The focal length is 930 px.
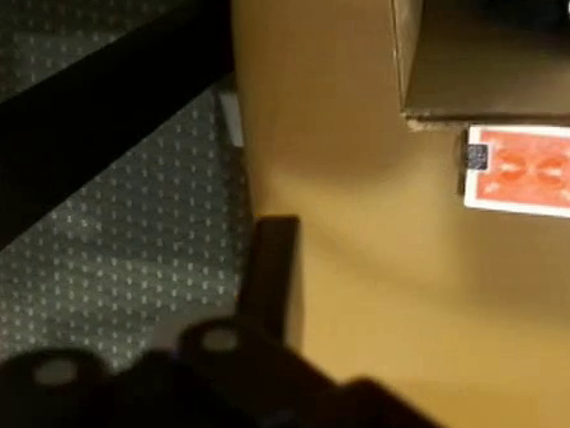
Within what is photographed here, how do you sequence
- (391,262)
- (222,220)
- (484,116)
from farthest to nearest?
1. (222,220)
2. (391,262)
3. (484,116)

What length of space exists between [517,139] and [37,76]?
89.3cm

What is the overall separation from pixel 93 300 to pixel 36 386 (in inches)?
56.69

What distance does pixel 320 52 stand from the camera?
0.729 meters

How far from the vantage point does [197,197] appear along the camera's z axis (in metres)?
1.366

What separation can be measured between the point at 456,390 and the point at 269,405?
0.733m

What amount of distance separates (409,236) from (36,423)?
2.204 feet

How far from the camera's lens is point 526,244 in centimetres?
72.5

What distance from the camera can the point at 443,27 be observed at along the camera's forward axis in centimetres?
52.8

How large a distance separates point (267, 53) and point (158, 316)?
817 millimetres

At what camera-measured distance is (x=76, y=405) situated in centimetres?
10.6

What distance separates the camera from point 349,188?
2.513 feet

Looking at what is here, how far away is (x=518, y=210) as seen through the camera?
2.268 ft

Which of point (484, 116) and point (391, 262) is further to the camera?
point (391, 262)

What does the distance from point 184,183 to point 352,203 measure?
24.60 inches

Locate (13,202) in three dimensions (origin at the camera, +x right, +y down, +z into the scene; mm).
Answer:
(-198, -9, 713)

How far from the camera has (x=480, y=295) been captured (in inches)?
29.89

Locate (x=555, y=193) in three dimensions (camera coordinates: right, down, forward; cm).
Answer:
(20.1, -1.5, 67.4)

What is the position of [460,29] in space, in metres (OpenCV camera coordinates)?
(0.101, -0.106, 0.524)

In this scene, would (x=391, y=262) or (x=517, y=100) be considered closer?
(x=517, y=100)

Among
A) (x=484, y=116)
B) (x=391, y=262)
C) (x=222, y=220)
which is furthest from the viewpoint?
(x=222, y=220)

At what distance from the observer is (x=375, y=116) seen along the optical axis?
73.2cm
